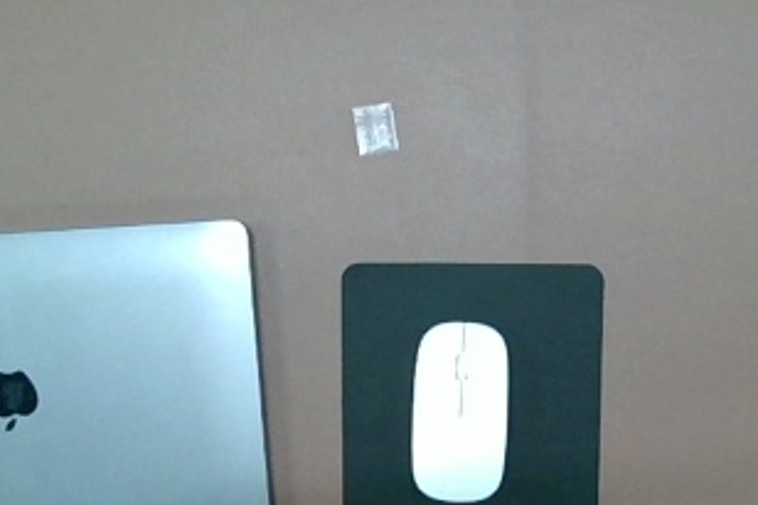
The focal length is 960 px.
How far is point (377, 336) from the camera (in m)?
0.60
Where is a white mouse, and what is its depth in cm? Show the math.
Position in the image: (461, 355)
Edge pixels: (456, 501), (463, 324)
Size in the image = √((463 − 456)² + (501 − 324)²) = 177 px
Real size ≈ 11.3 cm
Distance from the camera = focal length × real size ÷ size in the image = 960 × 11.3 ÷ 177 = 61.3 cm
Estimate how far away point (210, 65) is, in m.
0.58
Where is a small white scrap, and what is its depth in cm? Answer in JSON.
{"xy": [375, 121], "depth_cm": 58.8}
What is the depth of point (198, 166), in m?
0.59
